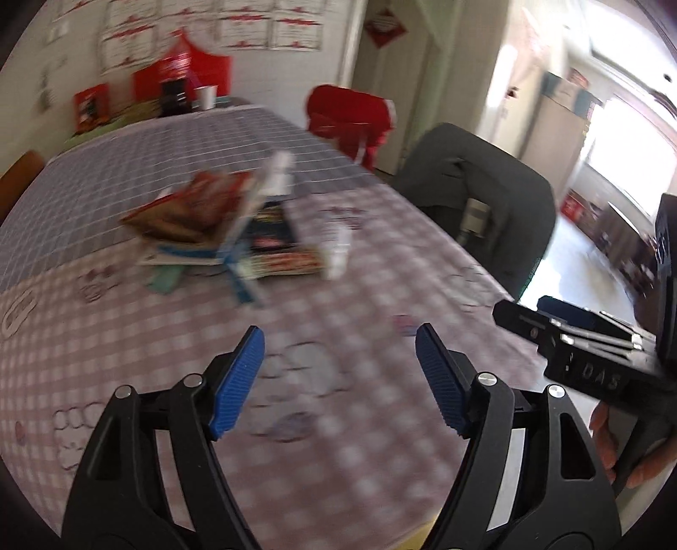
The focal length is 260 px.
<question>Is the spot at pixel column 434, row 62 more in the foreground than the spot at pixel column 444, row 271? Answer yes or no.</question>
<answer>no</answer>
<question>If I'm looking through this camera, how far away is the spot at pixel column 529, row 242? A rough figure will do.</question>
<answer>0.51 m</answer>
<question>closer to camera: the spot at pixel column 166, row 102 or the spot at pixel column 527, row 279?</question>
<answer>the spot at pixel column 527, row 279</answer>
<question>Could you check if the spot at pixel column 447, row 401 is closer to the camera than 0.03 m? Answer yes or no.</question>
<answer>no</answer>
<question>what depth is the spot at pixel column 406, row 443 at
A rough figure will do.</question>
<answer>0.14 m</answer>
